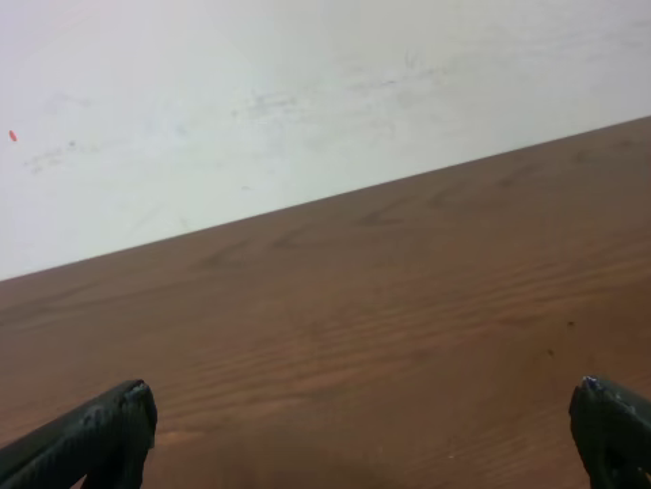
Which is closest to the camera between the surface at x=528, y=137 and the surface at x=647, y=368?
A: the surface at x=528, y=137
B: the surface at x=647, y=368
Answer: B
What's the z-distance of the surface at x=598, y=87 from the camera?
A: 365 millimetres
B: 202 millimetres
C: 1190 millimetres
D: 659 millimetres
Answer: D
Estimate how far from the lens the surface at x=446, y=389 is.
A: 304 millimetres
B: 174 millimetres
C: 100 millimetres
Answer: A
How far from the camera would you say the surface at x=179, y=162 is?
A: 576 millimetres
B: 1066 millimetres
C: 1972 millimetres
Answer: A
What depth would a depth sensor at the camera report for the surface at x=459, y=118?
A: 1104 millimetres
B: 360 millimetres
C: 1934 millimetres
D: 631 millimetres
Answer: D
